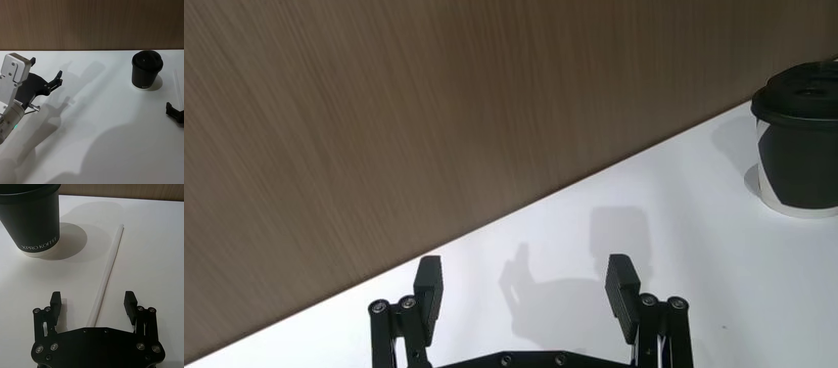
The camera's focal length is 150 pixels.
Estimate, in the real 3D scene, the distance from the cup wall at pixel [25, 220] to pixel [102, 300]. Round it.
13 cm
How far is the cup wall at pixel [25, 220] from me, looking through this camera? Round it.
17 cm
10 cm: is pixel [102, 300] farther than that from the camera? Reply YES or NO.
YES
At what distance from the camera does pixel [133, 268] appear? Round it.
22 cm
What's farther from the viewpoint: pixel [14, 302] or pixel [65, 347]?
pixel [14, 302]
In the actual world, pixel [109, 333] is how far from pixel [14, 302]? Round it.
12 cm
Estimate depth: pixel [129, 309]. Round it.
16 cm
